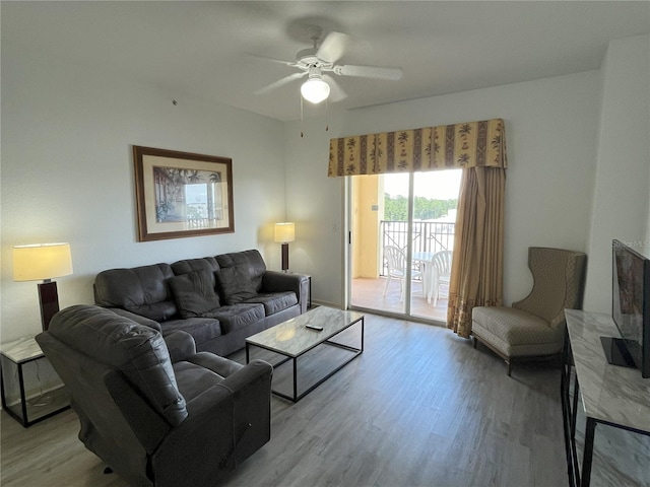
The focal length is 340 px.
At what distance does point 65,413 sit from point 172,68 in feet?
9.29

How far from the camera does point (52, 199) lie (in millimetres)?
2721

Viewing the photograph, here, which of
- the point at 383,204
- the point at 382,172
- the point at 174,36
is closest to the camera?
the point at 174,36

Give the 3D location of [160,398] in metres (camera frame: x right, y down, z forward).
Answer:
(-0.69, 0.65, 1.43)

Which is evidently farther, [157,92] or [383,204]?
[383,204]

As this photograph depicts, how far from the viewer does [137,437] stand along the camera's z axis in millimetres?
1435

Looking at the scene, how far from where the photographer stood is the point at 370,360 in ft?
10.5

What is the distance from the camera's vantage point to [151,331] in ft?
4.74

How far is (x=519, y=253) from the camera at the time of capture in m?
3.49

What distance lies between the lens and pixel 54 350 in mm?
1541

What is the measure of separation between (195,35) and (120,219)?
1.82 metres

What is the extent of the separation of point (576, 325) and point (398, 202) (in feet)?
7.96

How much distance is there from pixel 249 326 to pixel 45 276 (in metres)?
1.67

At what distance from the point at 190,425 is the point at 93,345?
1.83 feet

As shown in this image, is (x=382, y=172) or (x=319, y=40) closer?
(x=319, y=40)

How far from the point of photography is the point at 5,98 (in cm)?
244

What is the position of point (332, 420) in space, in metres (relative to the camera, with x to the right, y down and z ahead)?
(0.05, 1.22, 2.34)

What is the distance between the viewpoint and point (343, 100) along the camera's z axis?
12.9ft

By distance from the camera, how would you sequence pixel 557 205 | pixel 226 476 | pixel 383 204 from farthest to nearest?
pixel 383 204 > pixel 557 205 > pixel 226 476

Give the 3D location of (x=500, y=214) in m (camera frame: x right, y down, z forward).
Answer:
(1.80, -0.30, 3.49)

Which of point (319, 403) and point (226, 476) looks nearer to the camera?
point (226, 476)

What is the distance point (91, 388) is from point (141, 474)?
0.46 metres

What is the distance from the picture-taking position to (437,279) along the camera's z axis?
4355 millimetres
